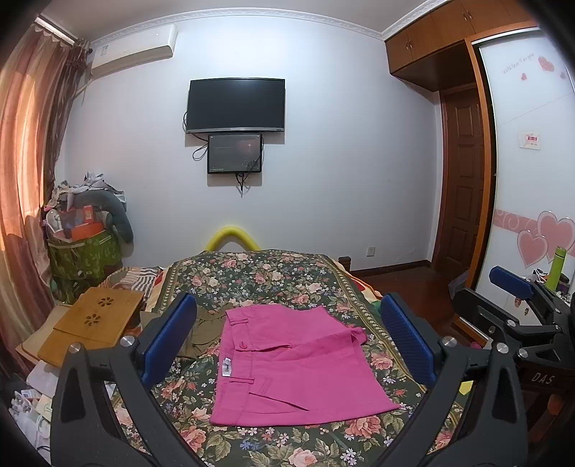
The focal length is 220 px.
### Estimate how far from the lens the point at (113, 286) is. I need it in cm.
82.0 cm

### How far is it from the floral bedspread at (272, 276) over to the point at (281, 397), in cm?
60.6 cm

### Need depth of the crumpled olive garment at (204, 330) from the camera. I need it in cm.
59.7 cm

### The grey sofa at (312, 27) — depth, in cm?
not in the image

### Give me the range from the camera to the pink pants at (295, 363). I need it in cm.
43.1 cm

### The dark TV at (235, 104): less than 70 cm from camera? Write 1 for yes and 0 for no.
0

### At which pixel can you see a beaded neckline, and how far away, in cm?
not visible

